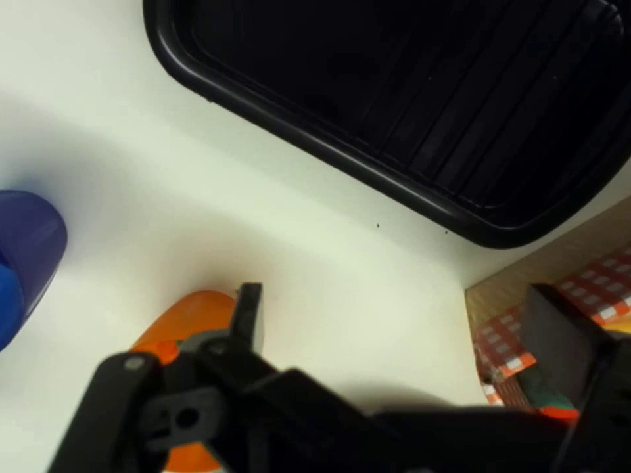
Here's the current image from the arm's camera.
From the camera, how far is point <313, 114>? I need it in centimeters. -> 26.0 cm
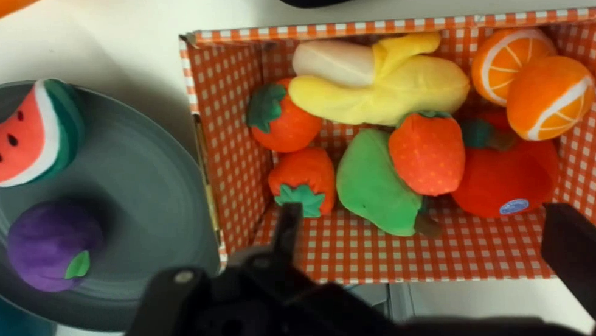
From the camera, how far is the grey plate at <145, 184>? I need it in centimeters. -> 41.1 cm
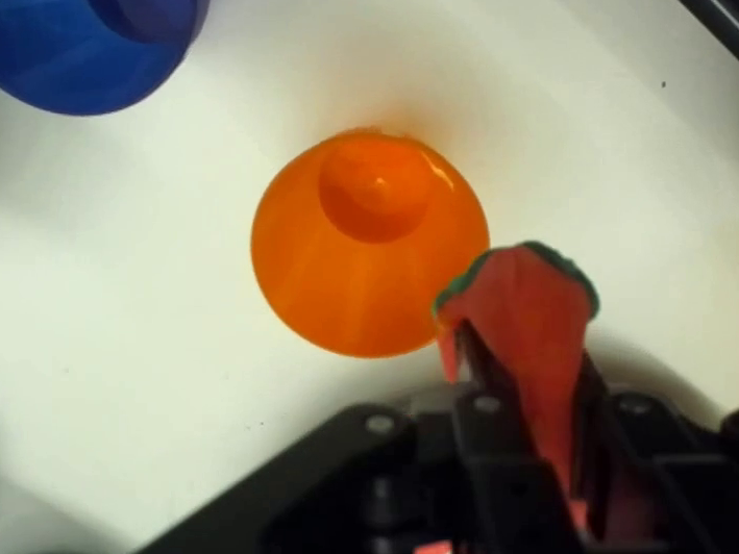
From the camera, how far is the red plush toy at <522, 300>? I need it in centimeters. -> 15.6 cm
